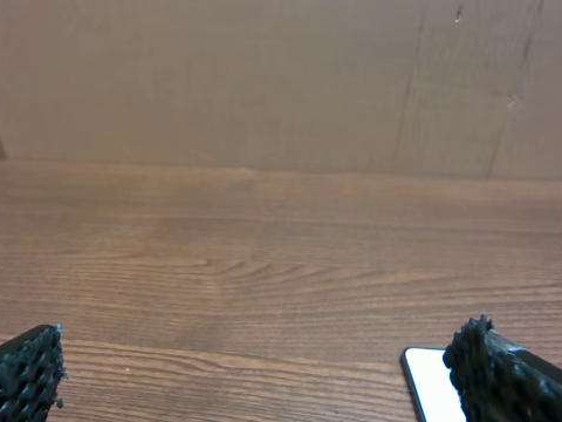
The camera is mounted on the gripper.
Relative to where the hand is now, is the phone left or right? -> Easy: right.
